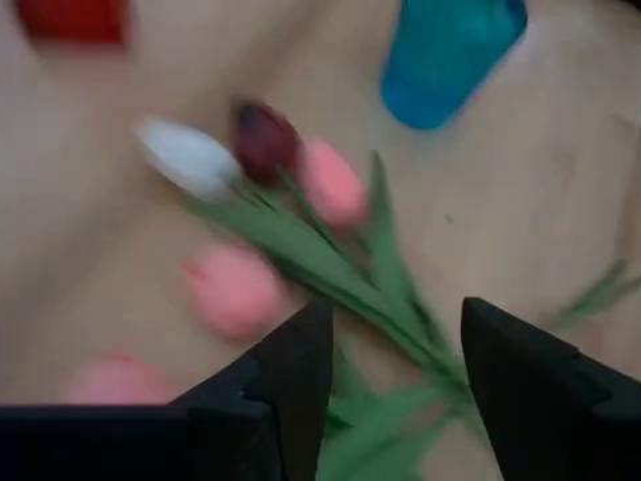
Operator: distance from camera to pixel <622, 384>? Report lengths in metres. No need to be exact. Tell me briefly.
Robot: It's about 0.06 meters away.
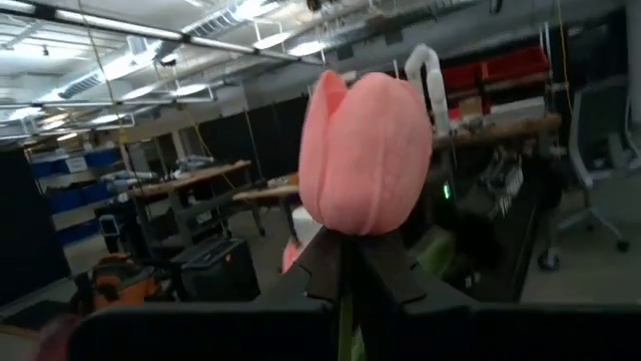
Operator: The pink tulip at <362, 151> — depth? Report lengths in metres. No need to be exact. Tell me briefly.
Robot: I'd estimate 0.09 meters.
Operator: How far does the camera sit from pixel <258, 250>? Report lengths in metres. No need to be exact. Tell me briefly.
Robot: Close to 3.43 meters.
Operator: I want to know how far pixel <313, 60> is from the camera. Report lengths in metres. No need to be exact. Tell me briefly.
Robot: It's about 4.88 meters away.
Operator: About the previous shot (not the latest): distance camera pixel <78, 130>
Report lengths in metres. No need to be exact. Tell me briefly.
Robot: Depth: 0.23 meters.
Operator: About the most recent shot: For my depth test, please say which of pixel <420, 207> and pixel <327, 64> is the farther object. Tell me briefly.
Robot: Pixel <327, 64> is more distant.
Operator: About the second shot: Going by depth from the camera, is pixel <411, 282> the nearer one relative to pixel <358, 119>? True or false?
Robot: true
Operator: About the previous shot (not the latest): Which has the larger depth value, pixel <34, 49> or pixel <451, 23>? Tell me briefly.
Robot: Pixel <34, 49> is more distant.
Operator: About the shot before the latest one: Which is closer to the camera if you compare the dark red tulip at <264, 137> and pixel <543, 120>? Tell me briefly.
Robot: The dark red tulip at <264, 137> is closer.
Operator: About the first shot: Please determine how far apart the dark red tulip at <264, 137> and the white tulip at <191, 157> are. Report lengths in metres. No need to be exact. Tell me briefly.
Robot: About 0.04 meters.
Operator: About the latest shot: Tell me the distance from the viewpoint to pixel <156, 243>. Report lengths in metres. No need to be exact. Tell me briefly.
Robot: The camera is 3.30 meters from pixel <156, 243>.
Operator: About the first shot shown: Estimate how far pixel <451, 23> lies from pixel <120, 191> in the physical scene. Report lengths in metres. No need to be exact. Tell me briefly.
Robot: Estimated: 0.18 meters.
